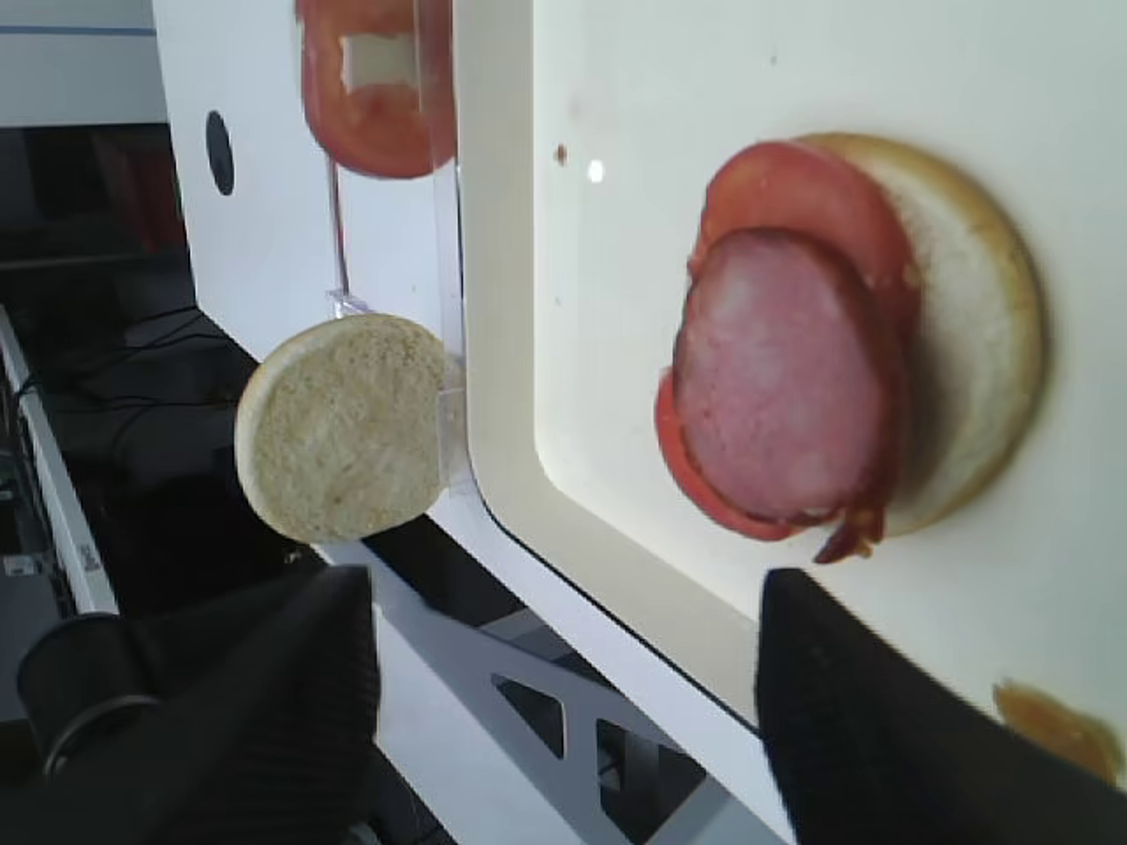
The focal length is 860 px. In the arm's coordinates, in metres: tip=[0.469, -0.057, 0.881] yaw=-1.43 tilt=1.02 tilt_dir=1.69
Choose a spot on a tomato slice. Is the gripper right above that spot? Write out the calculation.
Tomato slice: at (374, 127)
Where the gripper would land: (975, 482)
Gap right in the picture ≈ -0.203 m
Gap up in the picture ≈ 0.054 m
Picture right, in the arm's axes = (cos(yaw), sin(yaw)) = (cos(-1.43), sin(-1.43)) = (0.140, -0.990)
Picture up, in the arm's axes = (-sin(yaw), cos(yaw)) = (0.990, 0.140)
Move = gap right * picture right + gap up * picture up = -0.203 * (0.140, -0.990) + 0.054 * (0.990, 0.140) = (0.025, 0.209) m
Target = tip + move = (0.469, -0.057) + (0.025, 0.209) = (0.494, 0.152) m
Length of the move = sqrt(0.025^2 + 0.209^2) = 0.210 m
Lined up (within 0.02 m)? 0.210 >= 0.02, so no
